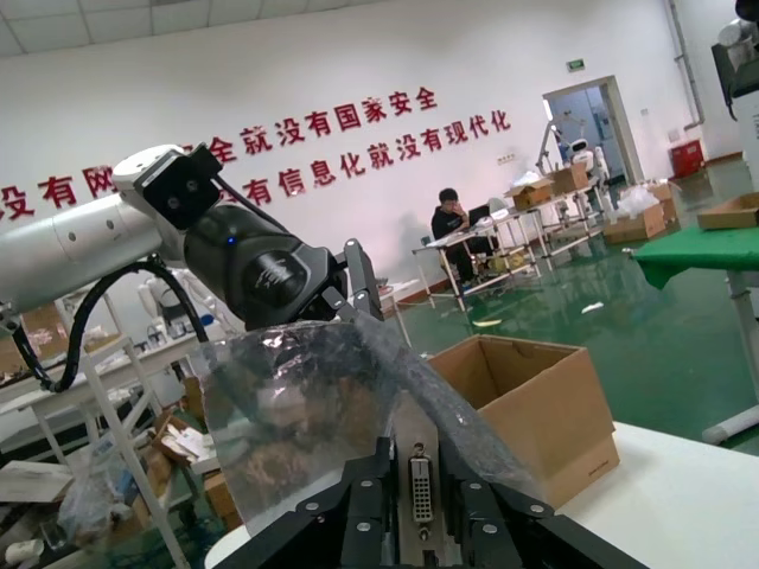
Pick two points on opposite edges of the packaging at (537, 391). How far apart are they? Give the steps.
Actual span ~ 26.1 cm
Endpoints: (490, 336), (606, 472)
Apparent span = sqrt((606 - 490)**2 + (472 - 336)**2) = 179 px
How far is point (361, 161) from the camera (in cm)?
523.1
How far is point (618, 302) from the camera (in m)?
3.282
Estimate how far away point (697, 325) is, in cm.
252.9
